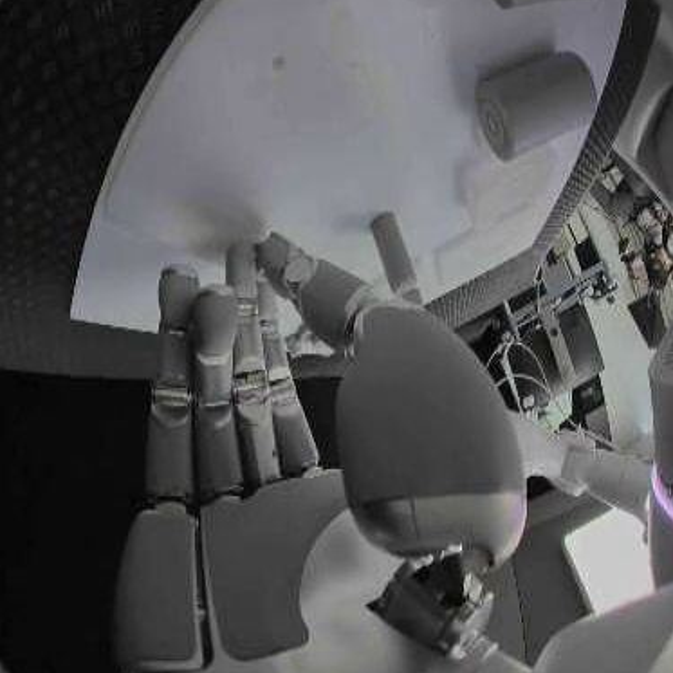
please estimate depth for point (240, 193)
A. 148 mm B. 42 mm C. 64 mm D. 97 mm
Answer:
D.
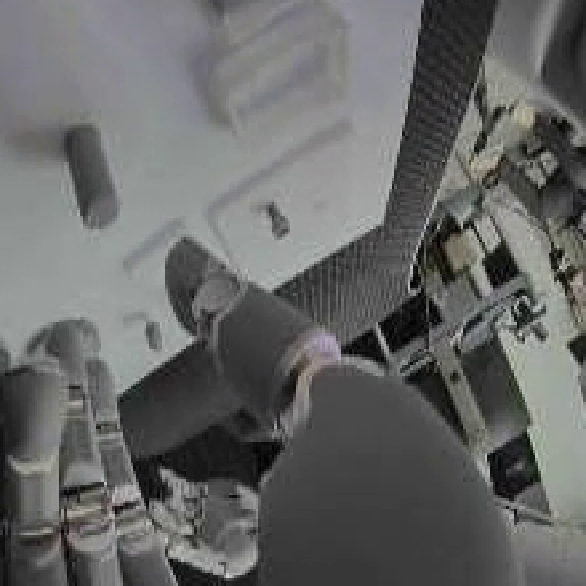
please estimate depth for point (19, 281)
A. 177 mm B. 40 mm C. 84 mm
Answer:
A.
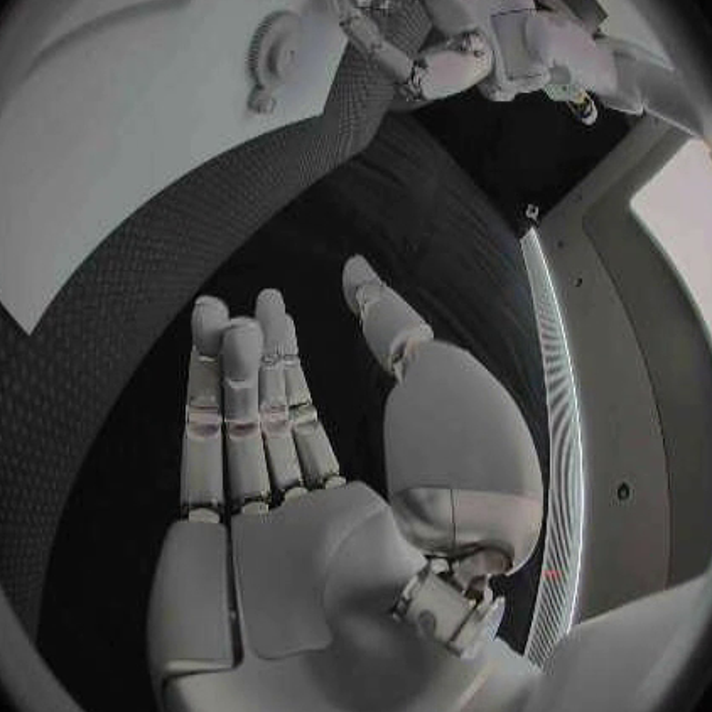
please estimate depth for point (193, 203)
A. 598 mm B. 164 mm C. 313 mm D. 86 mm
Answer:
B.
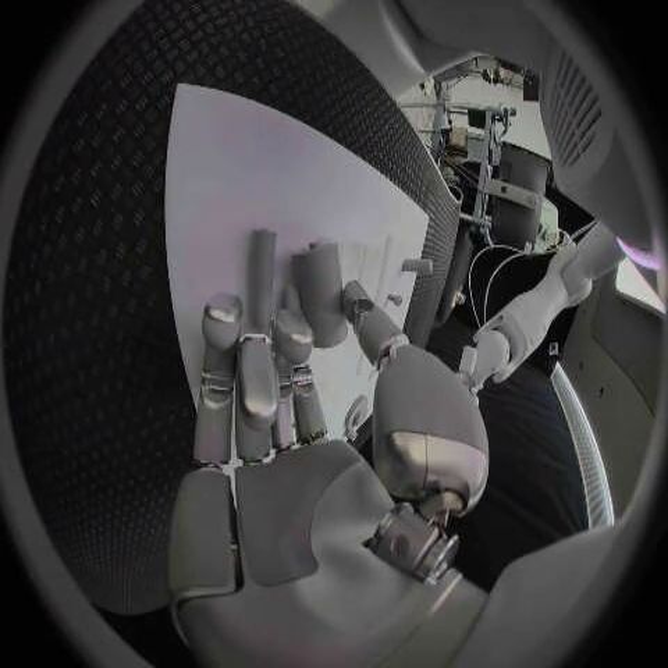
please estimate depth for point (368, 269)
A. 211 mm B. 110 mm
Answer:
A.
